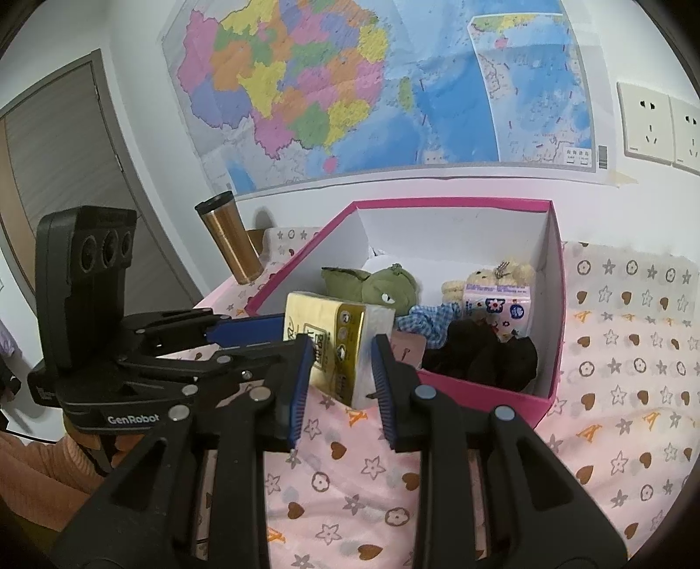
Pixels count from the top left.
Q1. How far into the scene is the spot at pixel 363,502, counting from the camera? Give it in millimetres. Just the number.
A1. 167

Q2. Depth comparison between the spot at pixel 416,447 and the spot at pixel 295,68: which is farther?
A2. spot at pixel 295,68

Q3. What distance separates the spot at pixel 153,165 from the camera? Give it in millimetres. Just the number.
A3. 1004

